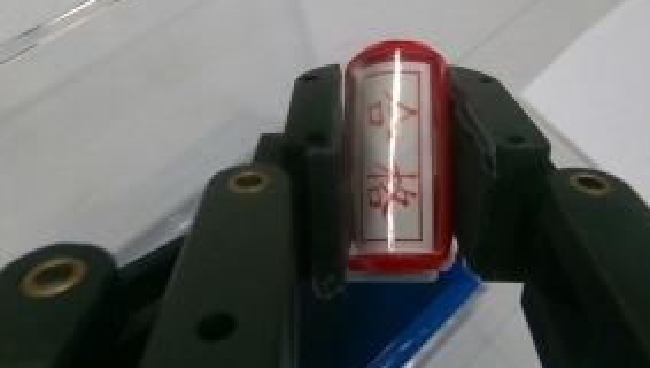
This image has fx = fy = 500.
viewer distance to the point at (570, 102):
22.2 cm
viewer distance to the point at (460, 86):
10.1 cm
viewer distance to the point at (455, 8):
24.0 cm
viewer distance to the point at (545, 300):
7.8 cm
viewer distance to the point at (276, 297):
5.9 cm
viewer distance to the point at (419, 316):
17.2 cm
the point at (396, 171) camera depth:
9.9 cm
